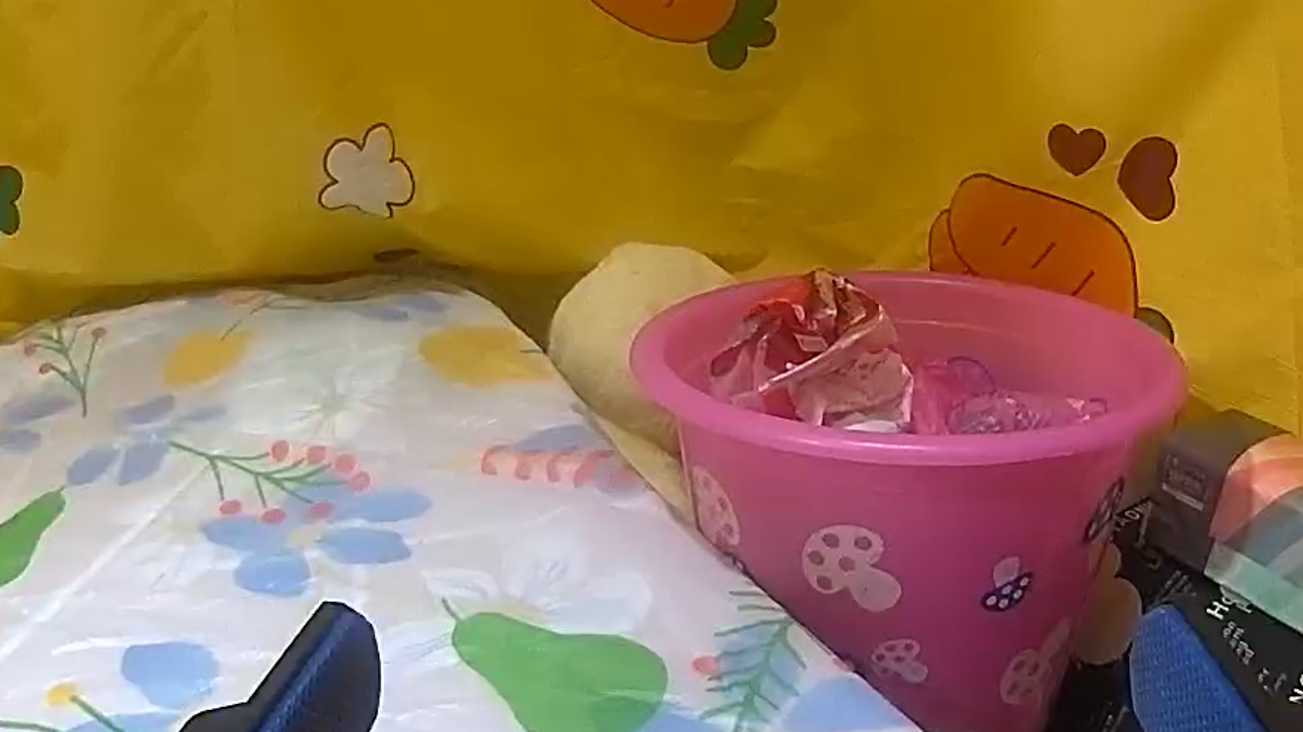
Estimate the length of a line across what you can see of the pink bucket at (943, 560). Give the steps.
Real size ≈ 20.2 cm
Edge pixels: (633, 371), (1095, 567)
Apparent size = √((1095 - 633)² + (567 - 371)²) = 502 px
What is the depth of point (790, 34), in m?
0.667
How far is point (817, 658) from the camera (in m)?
0.309
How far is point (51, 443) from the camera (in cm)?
41.3
